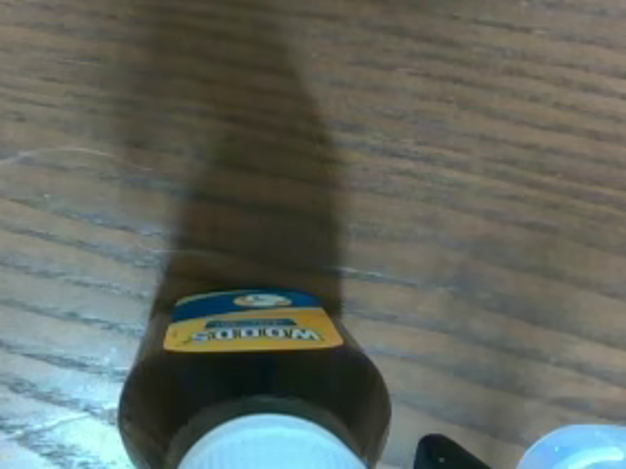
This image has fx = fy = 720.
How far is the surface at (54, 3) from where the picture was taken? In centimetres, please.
approximately 17.8 cm

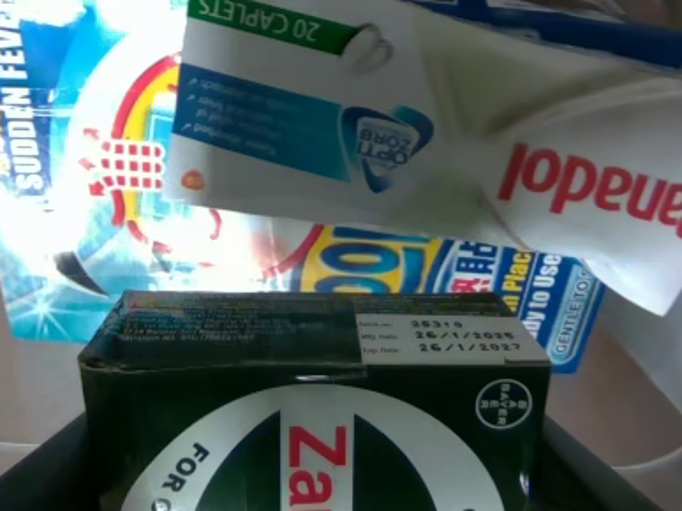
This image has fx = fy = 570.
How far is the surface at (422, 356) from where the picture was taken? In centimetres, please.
approximately 7.5 cm

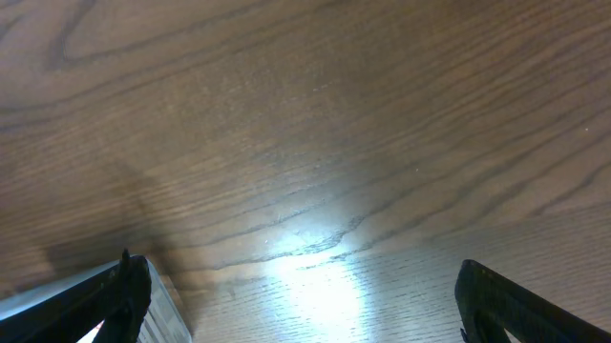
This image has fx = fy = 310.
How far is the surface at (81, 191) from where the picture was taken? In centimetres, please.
approximately 28.8 cm

